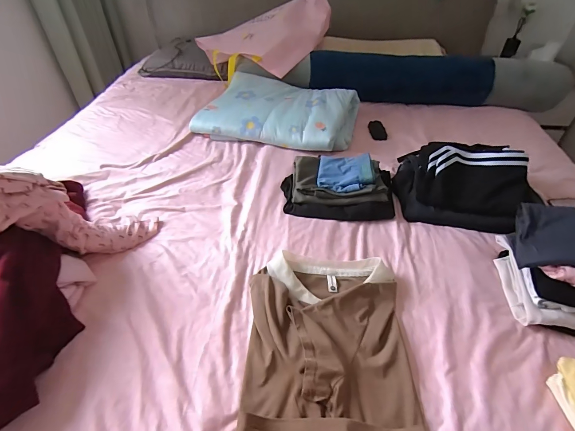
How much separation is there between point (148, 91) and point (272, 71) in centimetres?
57.6

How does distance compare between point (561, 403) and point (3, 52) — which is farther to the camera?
point (3, 52)

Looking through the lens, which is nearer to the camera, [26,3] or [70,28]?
[26,3]

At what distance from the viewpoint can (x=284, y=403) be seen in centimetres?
49.8

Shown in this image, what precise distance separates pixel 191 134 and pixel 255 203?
1.595 ft

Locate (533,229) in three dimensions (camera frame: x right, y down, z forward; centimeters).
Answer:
(46.8, 2.7, 61.3)

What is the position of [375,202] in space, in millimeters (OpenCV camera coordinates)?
(221, -32, 809)

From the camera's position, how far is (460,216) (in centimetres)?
77.6

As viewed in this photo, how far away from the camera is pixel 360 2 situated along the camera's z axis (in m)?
1.75

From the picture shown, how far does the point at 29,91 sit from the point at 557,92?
2.31 meters

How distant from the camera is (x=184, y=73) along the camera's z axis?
5.022 feet

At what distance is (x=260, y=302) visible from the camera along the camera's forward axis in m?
0.60

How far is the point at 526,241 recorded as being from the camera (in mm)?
608

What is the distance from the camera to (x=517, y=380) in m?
0.53

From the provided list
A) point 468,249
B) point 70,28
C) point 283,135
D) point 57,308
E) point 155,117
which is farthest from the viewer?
point 70,28

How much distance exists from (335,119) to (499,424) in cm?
83.3

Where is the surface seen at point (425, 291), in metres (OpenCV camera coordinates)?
(0.280, 0.154, 0.655)

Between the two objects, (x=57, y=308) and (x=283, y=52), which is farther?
(x=283, y=52)

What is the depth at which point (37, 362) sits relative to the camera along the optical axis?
503 mm

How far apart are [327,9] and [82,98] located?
1392 mm

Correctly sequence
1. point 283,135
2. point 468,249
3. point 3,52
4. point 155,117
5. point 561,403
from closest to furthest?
point 561,403, point 468,249, point 283,135, point 155,117, point 3,52

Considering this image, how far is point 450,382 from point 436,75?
1.16 metres

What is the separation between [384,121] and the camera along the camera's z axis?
4.025 feet
